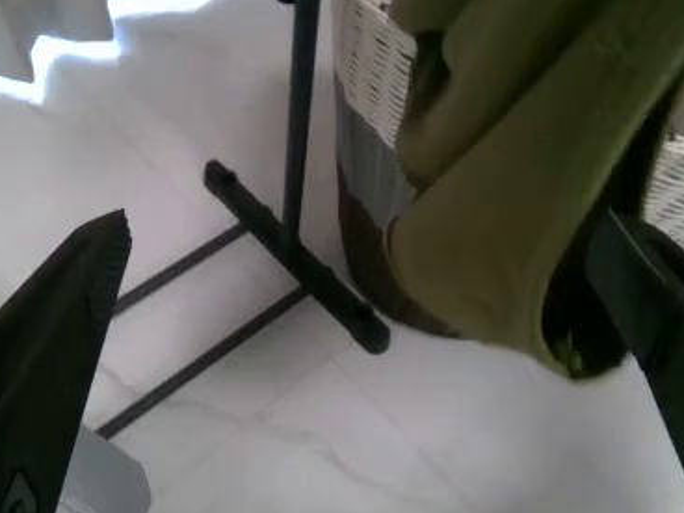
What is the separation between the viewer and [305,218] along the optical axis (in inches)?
37.90

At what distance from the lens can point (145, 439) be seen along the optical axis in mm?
761

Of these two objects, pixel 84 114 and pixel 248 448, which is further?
pixel 84 114

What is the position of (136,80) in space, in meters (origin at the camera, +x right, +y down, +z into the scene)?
(-0.376, -0.321, 1.077)

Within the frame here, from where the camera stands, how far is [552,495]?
774mm

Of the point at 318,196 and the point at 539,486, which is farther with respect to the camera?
the point at 318,196

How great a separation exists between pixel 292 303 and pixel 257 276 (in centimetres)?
7.0

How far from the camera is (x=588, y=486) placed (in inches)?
30.82

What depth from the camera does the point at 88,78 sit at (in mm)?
1063

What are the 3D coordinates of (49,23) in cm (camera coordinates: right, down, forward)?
(-52.0, -41.4, 103.0)

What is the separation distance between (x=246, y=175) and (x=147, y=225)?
0.182 meters

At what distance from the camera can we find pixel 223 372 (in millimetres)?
824

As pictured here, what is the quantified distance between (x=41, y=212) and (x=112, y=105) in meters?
0.249

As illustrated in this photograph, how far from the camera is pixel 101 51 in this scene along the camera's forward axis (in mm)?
1098

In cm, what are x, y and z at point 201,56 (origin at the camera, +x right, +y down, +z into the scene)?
(-26.9, -38.2, 113.2)

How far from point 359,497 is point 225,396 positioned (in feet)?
0.706

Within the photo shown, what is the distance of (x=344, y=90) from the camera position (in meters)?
0.638

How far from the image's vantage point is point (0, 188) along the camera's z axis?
3.003 feet

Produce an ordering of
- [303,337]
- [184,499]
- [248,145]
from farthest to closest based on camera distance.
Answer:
[248,145]
[303,337]
[184,499]

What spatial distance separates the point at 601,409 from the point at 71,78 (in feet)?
3.333

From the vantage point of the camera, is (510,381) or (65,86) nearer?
(510,381)

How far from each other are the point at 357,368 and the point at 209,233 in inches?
12.11

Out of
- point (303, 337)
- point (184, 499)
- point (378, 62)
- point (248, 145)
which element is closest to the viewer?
point (378, 62)
